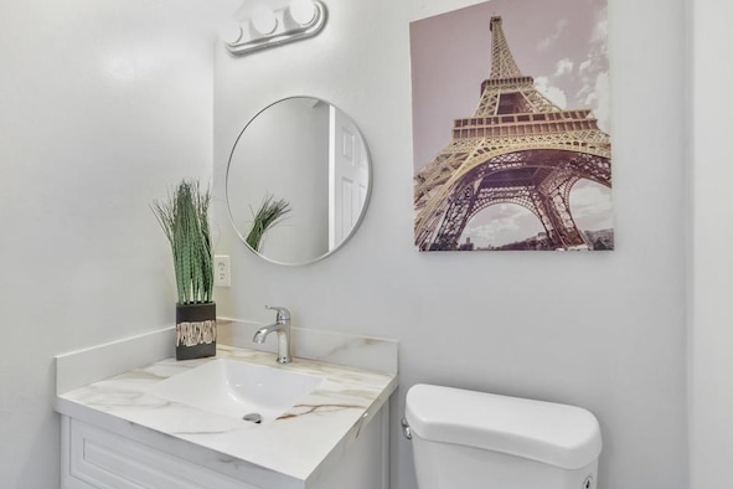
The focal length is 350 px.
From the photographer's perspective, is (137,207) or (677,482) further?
(137,207)

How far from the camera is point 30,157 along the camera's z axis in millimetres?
840

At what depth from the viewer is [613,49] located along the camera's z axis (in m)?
0.86

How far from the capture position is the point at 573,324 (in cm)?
88

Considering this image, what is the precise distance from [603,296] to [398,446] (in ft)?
2.32

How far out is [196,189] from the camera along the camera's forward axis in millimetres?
1258

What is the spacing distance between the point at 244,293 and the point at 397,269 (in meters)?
0.60

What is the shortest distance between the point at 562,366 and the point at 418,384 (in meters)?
0.38

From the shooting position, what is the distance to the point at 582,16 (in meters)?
0.87

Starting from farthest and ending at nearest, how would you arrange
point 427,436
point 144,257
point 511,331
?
1. point 144,257
2. point 511,331
3. point 427,436

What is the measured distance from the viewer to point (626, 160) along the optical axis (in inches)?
33.2

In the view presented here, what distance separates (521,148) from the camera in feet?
3.03

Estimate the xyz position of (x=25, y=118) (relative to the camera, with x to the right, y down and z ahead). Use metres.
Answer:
(-0.82, -0.30, 0.83)

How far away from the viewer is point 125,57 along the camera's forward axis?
3.49 feet

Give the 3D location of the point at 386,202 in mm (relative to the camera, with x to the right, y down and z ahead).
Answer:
(60, -127, 1071)

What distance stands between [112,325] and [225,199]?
1.83 feet

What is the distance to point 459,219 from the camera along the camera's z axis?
977 mm

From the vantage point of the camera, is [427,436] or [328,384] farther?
[328,384]

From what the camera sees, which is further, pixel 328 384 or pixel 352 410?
pixel 328 384

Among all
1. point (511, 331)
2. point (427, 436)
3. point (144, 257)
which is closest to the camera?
point (427, 436)

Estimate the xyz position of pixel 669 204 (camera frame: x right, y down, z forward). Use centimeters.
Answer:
(69, -9, 81)

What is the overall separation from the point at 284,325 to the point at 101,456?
539 mm

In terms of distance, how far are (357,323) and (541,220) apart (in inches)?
23.8
